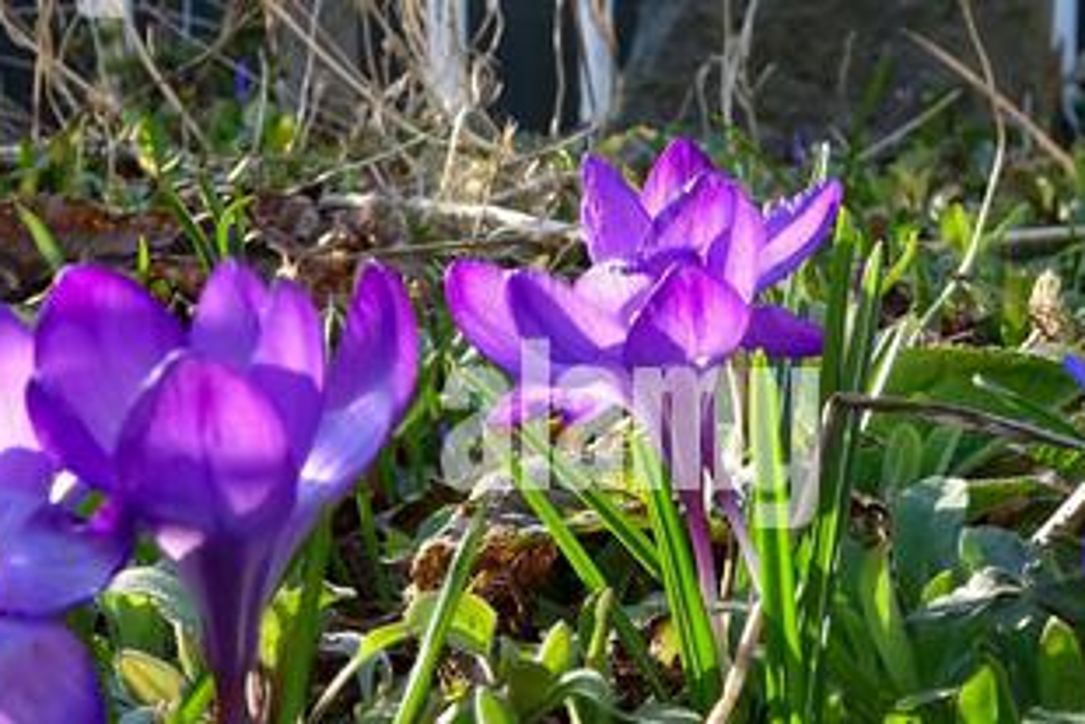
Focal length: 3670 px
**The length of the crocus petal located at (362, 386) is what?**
about 4.0 centimetres

